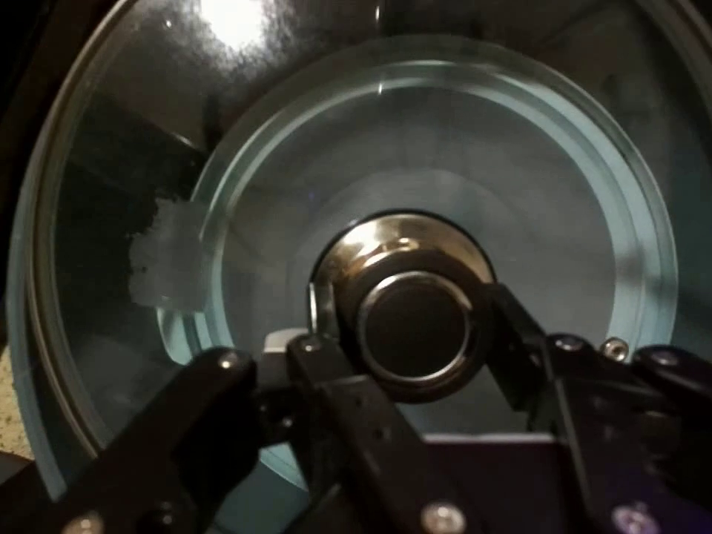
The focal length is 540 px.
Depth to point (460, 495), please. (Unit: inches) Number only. 2.9
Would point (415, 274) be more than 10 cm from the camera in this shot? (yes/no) yes
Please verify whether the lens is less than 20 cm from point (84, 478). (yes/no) yes
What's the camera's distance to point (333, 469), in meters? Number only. 0.100
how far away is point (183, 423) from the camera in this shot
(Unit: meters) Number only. 0.095
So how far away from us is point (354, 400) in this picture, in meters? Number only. 0.098
